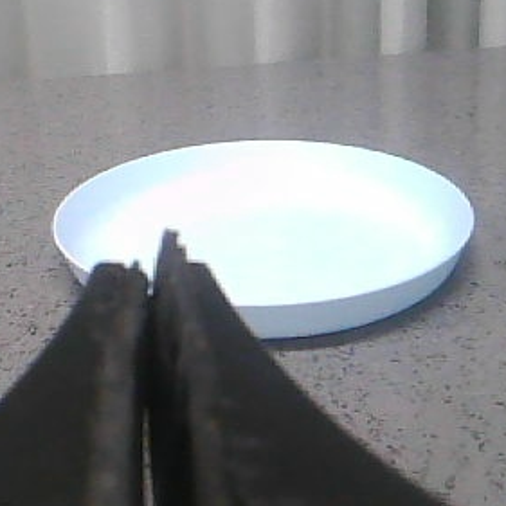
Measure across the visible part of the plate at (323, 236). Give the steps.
Physical size ≈ 17.3 cm
Edges: (54, 239), (467, 239)
Size in the image = 467 − 54 = 413 px
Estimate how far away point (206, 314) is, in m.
0.10
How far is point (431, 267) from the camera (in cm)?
33.4
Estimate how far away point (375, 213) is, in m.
0.43
